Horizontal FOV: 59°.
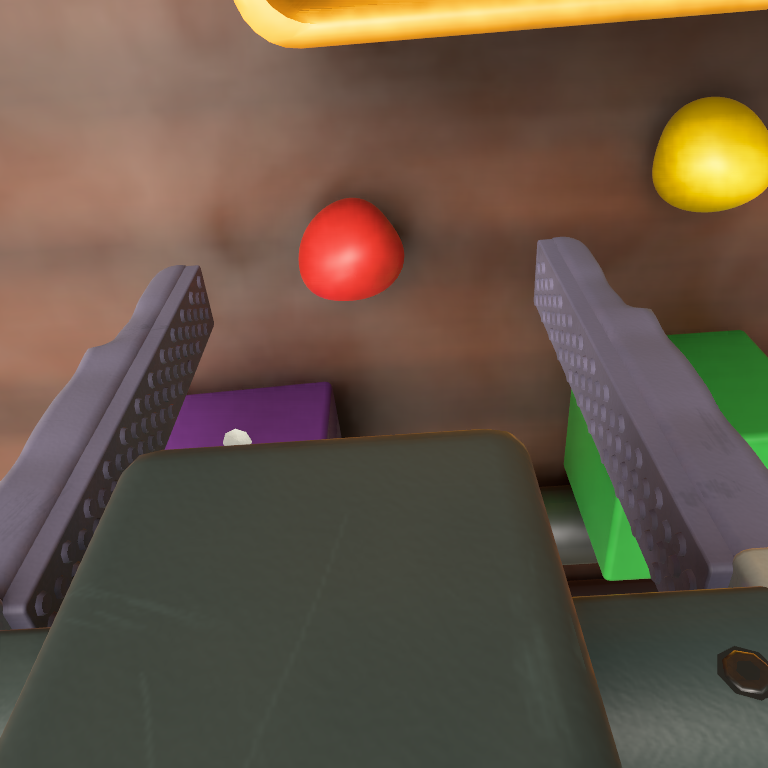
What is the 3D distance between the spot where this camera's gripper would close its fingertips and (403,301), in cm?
2.8

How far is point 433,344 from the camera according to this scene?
7.92 inches

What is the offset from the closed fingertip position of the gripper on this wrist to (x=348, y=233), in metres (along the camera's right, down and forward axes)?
(-0.005, -0.010, -0.008)

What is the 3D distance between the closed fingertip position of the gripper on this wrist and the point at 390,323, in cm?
3.1

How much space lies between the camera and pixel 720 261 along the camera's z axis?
187mm

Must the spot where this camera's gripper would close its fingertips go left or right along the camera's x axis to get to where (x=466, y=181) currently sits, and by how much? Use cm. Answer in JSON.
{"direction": "right", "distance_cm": 2.5}

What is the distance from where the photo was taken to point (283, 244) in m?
0.183

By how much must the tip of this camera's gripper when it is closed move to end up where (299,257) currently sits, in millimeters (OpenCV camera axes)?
(-18, -7, 1)

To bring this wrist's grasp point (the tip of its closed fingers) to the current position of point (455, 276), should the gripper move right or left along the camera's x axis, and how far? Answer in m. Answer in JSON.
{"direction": "right", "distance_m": 0.023}

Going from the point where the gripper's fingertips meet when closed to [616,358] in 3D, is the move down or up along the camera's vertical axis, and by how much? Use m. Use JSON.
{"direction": "down", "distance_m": 0.021}

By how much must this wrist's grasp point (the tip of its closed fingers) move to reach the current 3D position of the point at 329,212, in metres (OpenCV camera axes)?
(-0.010, -0.017, -0.003)

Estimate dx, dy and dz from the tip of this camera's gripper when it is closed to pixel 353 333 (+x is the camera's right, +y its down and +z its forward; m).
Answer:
(-0.006, 0.010, 0.032)

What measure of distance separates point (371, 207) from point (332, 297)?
24mm

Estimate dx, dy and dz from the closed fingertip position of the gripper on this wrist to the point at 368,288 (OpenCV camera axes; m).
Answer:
(0.000, 0.002, -0.002)

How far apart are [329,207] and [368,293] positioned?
2.3 centimetres

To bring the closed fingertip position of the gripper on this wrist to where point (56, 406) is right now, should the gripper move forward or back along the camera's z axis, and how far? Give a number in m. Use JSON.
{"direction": "back", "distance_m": 0.052}

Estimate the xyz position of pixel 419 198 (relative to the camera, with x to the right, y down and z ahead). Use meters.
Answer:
(0.009, -0.049, 0.176)

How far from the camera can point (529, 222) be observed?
18.0 cm

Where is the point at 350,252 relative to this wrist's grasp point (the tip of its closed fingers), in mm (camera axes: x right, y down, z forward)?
(-4, -6, -9)

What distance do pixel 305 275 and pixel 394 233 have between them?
0.024 meters
